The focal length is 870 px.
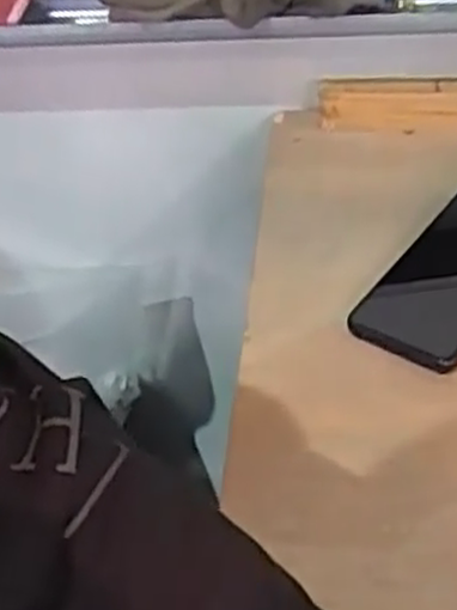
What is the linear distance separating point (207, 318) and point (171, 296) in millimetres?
45

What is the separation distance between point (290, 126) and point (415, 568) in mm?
425

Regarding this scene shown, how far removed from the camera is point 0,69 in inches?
28.13

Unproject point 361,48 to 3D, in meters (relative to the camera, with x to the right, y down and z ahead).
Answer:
(0.103, -0.197, 0.672)

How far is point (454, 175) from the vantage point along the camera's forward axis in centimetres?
64.8

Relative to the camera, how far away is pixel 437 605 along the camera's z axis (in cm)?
39.6

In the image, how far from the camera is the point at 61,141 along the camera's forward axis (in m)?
0.78

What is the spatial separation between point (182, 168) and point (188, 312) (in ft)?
0.58

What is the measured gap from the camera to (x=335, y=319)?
537 mm

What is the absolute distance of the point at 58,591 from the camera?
0.23 meters

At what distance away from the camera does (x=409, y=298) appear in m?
0.82

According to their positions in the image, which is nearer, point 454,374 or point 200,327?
point 454,374

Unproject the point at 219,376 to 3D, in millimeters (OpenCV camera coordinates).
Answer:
(-9, 78, 961)

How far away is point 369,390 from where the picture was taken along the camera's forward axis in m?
0.50

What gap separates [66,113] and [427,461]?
0.45 metres

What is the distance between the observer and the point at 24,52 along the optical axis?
696 millimetres

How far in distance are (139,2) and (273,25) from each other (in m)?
0.10

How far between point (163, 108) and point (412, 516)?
0.44 meters

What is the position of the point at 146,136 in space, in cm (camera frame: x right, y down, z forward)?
(-6.9, -14.5, 77.3)
